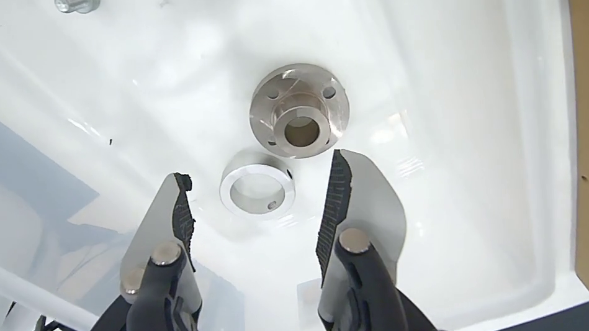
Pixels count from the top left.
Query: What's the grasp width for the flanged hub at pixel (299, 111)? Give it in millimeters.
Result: 55 millimeters
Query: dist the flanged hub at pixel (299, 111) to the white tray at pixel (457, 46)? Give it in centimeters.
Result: 9.0 centimeters
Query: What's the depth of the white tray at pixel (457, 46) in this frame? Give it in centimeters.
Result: 14.9 centimeters
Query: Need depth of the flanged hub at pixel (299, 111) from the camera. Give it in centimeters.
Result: 15.0 centimeters
